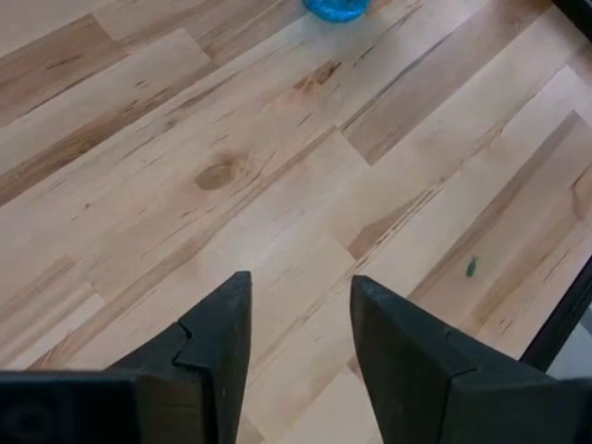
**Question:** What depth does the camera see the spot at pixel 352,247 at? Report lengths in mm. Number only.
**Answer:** 296

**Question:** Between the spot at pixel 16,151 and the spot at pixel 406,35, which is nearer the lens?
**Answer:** spot at pixel 16,151

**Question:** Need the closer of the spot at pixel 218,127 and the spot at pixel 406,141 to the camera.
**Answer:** spot at pixel 218,127

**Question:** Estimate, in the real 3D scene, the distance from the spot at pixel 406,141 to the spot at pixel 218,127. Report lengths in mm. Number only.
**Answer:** 154

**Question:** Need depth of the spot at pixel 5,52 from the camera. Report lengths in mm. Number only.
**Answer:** 255

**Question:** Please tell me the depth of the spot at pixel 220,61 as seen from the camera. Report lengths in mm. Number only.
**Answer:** 302

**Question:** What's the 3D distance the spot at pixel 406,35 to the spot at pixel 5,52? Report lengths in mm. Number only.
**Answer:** 319

